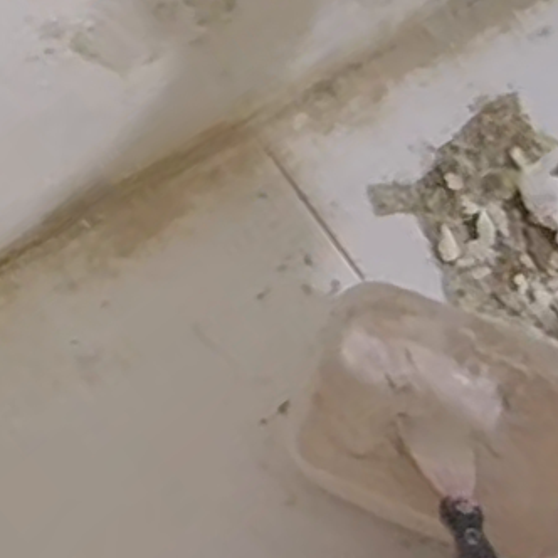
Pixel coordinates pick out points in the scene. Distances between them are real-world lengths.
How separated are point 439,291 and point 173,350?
7.91 inches

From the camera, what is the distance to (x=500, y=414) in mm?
685

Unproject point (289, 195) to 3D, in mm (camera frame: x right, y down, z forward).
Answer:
(8, -63, 755)

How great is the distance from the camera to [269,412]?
2.303ft

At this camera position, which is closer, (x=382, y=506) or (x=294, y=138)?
(x=382, y=506)

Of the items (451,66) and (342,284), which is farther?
(451,66)

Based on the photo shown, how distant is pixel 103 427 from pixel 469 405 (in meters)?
0.260

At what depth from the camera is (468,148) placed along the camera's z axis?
76.1 cm

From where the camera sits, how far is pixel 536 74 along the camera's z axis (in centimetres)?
80.0

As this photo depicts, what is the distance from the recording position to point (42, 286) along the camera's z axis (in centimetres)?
73.1

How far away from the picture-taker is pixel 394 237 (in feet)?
2.448

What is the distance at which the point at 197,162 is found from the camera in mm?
768

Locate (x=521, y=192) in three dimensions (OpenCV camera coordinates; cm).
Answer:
(17.6, -6.2, 72.6)

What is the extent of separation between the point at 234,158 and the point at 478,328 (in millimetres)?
239

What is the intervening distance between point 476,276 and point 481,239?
28mm

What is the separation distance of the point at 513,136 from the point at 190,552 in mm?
396

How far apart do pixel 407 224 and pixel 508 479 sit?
0.205m

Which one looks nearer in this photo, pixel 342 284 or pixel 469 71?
pixel 342 284

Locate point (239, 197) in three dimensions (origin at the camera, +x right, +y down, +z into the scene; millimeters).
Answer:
(-30, -62, 756)

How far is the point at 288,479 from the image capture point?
2.246 ft

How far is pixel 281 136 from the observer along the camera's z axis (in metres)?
0.777
